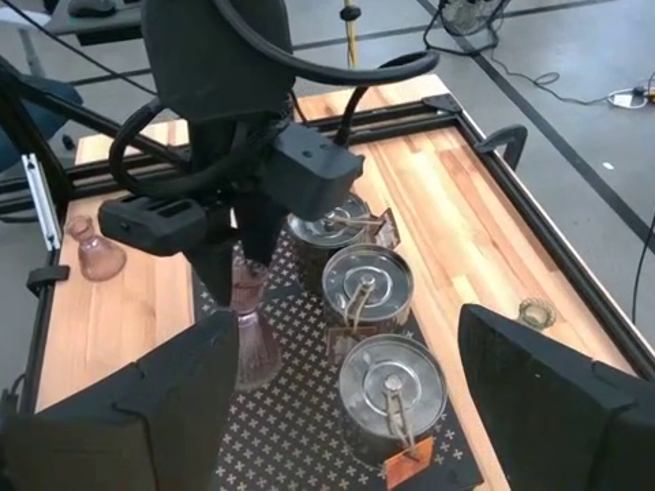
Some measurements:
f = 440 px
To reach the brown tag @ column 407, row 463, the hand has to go right.
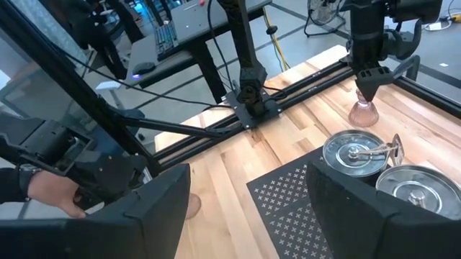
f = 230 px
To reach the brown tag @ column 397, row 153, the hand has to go right.
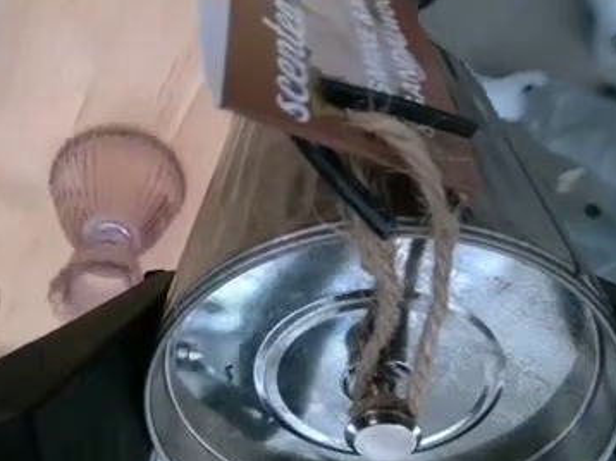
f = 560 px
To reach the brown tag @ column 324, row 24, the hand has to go left.
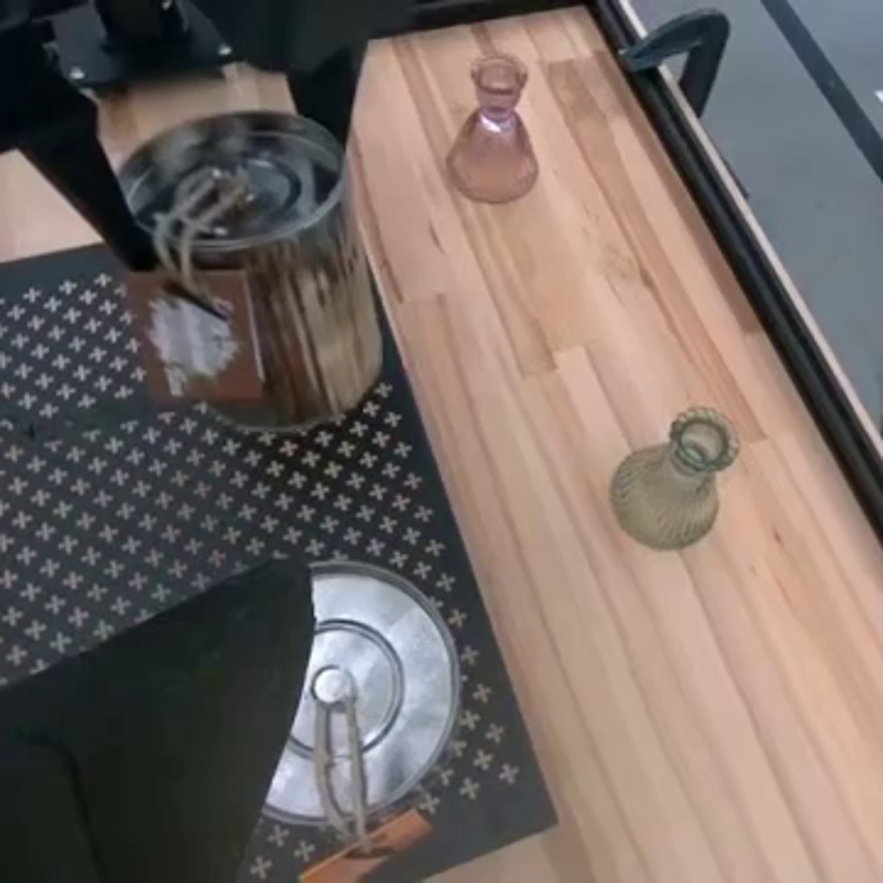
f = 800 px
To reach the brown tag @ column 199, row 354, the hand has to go left.
